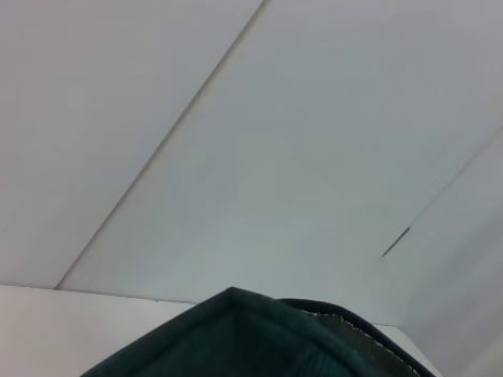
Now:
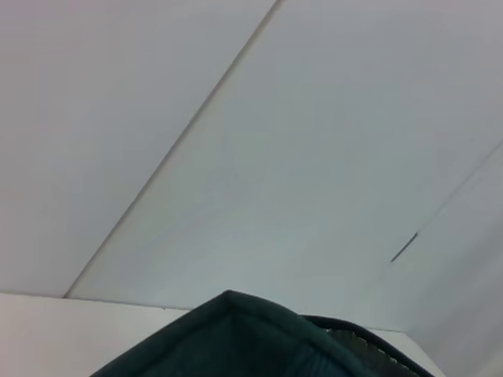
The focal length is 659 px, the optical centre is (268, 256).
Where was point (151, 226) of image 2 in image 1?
[143, 219]
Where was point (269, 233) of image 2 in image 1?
[261, 226]
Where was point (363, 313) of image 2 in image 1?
[355, 307]
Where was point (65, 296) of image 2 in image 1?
[57, 287]
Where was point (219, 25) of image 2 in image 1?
[211, 18]
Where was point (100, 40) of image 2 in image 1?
[92, 32]
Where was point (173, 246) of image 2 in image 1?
[166, 239]
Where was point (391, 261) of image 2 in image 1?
[383, 255]
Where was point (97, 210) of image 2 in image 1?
[89, 202]
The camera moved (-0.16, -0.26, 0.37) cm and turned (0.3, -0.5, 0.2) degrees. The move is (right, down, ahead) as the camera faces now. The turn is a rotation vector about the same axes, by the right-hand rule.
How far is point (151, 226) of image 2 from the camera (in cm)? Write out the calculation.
Match in image 1: (143, 219)
Lens distortion: small
Corrected for the turn = (143, 219) rotated by (-0.3, 0.5, -0.2) degrees = (149, 223)
Parallax in y = 223 - 226 = -3 px, too small to triangulate
Depth ~ 46.2 cm
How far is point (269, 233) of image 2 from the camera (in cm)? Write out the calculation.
Match in image 1: (261, 226)
Lens distortion: small
Corrected for the turn = (261, 226) rotated by (-0.3, 0.5, -0.2) degrees = (267, 229)
Parallax in y = 229 - 233 = -4 px, too small to triangulate
Depth ~ 55.4 cm
